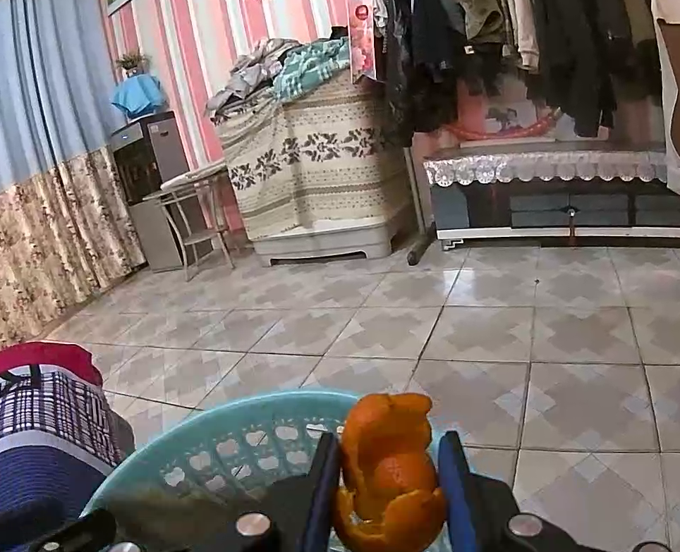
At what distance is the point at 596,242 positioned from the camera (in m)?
1.57

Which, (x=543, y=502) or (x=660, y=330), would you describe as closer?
(x=543, y=502)

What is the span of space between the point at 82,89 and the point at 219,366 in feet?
7.90

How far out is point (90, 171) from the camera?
8.417 ft

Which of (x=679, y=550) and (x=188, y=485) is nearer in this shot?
(x=188, y=485)

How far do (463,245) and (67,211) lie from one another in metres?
2.43

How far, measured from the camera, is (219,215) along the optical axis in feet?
8.61

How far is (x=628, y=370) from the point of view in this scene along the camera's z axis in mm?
877

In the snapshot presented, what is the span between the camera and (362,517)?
0.09 m

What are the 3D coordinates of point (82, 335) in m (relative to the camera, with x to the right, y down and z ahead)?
(-1.446, 0.280, 2.103)

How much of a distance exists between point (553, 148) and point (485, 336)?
94.2cm

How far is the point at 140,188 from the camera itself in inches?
105.06

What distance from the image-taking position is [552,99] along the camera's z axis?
137.1 cm

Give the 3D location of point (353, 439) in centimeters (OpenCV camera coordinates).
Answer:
(0.3, 4.3, 10.9)

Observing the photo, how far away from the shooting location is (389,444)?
10.7 cm

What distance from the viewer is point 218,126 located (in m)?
2.00

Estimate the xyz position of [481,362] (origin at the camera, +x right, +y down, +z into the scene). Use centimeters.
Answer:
(36.9, 22.2, 107.9)

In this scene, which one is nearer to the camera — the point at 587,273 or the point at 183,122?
the point at 587,273

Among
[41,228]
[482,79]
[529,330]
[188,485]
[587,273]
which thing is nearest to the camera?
[188,485]

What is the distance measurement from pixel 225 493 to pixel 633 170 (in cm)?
173.0

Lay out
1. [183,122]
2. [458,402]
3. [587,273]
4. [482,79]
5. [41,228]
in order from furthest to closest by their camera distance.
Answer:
[183,122] → [41,228] → [482,79] → [587,273] → [458,402]

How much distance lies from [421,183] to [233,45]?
141.9 cm

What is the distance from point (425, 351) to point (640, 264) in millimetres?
944
